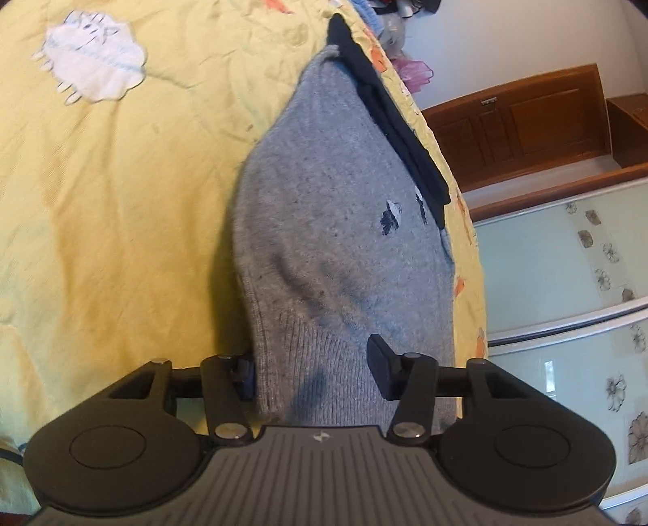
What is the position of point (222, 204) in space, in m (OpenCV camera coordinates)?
(-0.050, -0.032, 0.146)

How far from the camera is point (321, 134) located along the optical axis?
0.241m

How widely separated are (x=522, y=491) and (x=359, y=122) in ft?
1.135

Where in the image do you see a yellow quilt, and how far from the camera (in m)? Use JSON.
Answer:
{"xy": [122, 182], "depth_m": 0.102}

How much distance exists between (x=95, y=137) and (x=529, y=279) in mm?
1520

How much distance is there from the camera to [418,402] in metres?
0.071

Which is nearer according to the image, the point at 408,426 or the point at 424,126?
the point at 408,426

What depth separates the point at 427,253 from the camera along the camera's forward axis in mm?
432

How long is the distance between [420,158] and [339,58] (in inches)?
9.70

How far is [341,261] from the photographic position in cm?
22.3

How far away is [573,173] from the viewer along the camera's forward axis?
6.501 feet

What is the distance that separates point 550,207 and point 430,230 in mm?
1408

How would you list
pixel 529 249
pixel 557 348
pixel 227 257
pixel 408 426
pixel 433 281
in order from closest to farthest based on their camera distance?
pixel 408 426, pixel 227 257, pixel 433 281, pixel 557 348, pixel 529 249

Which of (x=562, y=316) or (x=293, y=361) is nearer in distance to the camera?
(x=293, y=361)

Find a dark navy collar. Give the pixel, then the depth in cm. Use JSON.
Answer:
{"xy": [397, 121], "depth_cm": 42.8}

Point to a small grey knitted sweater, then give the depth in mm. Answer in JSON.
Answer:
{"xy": [328, 211], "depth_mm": 225}

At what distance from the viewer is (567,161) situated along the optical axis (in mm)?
2046

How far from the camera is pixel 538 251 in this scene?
1223 millimetres

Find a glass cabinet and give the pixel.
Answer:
(567,283)

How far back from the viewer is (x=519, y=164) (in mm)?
2281

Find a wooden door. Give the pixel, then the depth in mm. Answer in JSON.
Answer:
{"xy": [519, 121], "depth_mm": 1980}

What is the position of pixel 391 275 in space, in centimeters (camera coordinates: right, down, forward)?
(7.1, 0.7, 29.7)
